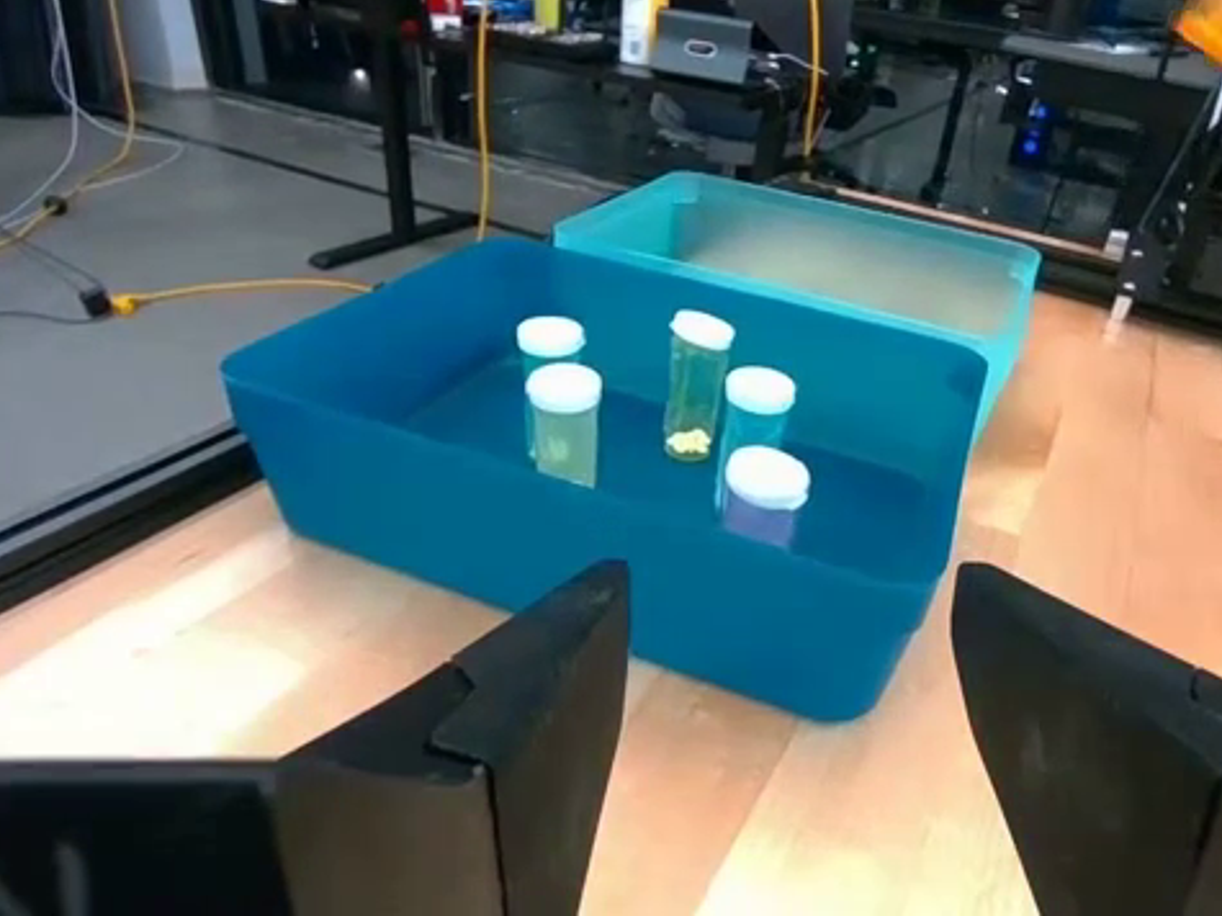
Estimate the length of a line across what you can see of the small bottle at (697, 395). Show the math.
Actual size ≈ 6.8 cm
Edges: (692, 462), (704, 316)
Size in the image = √((704 − 692)² + (462 − 316)²) = 146 px
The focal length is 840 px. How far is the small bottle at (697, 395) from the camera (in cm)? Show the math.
Depth = focal length × actual size / size in the image = 840 × 6.8 / 146 = 39.1 cm
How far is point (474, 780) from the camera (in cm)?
5.9
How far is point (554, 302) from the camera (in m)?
0.43
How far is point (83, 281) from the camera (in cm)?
199.8
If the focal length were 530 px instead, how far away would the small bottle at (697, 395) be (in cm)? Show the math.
Depth = focal length × actual size / size in the image = 530 × 6.8 / 146 = 24.7 cm
